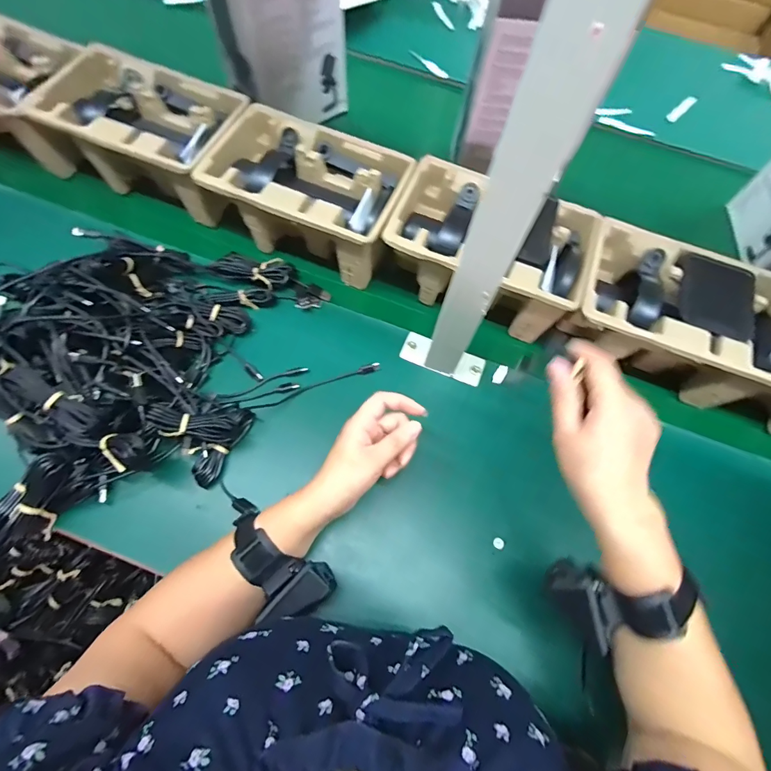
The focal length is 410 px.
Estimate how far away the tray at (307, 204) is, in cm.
52.5
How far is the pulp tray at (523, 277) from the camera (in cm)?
50.1
